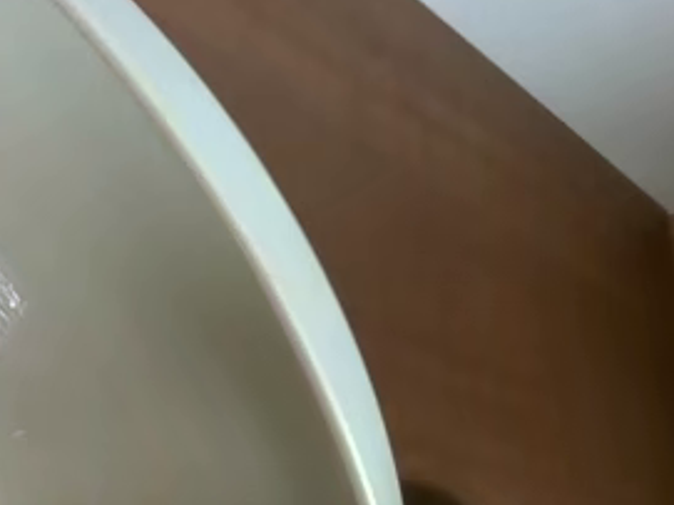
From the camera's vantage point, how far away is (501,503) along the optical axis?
1.567 feet

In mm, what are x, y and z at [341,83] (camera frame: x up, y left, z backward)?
(104, -4, -504)

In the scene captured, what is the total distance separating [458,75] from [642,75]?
0.17m

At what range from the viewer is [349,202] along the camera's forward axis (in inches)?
18.56

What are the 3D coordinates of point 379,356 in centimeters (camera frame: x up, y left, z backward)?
(-5.8, -2.4, -44.5)

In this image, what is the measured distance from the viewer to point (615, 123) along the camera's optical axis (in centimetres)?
71.8

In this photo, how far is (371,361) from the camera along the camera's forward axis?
43.8 cm

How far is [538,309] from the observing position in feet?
1.92

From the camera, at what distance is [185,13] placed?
42.8 centimetres

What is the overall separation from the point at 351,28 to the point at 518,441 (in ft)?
0.95

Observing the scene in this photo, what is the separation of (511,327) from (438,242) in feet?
0.28

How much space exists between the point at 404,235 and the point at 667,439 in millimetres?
345

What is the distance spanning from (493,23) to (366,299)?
0.935 ft

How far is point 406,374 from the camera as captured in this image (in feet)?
1.49

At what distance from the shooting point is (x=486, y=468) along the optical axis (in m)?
0.48

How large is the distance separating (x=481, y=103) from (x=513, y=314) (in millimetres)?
173

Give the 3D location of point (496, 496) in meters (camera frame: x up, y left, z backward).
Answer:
(-0.147, -0.097, -0.475)

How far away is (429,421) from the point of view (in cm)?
45.5
